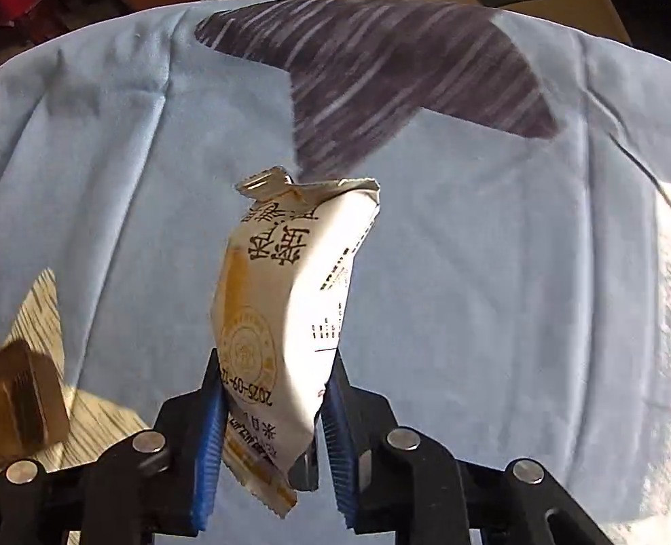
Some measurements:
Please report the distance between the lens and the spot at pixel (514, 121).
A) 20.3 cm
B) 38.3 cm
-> A
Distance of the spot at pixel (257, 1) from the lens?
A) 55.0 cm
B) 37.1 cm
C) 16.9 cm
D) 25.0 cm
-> D
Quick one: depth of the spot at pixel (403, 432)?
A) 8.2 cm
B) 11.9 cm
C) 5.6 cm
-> A
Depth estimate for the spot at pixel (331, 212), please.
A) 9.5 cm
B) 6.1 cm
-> A
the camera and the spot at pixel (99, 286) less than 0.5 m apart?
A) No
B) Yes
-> B
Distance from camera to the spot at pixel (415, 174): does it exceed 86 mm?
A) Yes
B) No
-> A
